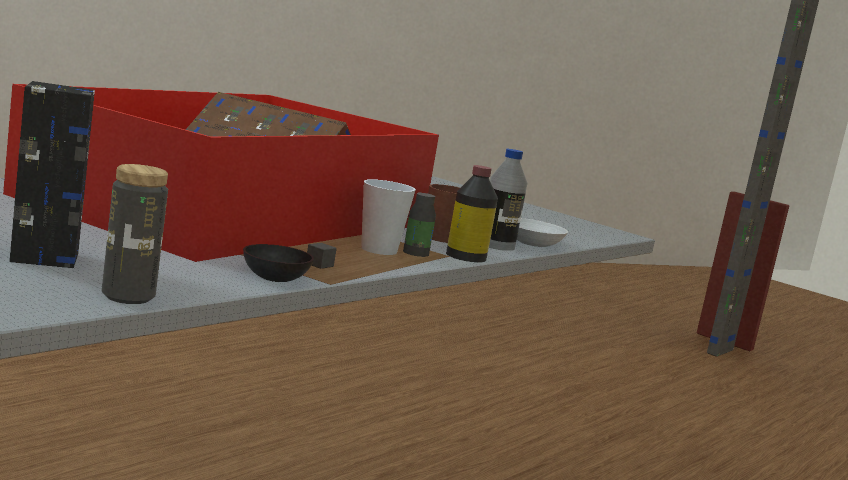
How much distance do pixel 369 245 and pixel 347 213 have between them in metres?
0.089

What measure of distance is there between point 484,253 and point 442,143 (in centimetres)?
306.0

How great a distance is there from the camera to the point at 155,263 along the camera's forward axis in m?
1.144

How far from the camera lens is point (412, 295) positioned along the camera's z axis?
4068 mm

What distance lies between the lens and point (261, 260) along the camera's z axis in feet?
4.268

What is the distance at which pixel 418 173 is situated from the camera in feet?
5.934

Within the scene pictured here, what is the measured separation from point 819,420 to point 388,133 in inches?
86.96

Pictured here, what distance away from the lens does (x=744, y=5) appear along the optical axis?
5.355 metres

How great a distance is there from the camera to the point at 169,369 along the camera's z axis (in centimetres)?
285.7

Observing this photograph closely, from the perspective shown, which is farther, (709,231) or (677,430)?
(709,231)

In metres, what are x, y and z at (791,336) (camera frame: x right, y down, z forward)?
(1.626, 0.427, 4.475)

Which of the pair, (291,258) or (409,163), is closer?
(291,258)

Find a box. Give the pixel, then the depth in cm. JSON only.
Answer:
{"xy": [51, 174], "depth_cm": 120.3}

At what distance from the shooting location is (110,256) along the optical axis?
1.128 metres

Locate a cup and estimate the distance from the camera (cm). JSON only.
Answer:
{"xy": [384, 215], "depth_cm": 156.3}

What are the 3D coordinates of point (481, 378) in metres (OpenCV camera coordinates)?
(0.184, 0.442, 3.232)

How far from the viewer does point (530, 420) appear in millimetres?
2947

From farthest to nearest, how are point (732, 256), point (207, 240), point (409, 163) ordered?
1. point (732, 256)
2. point (409, 163)
3. point (207, 240)

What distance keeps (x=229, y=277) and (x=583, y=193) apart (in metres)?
4.003
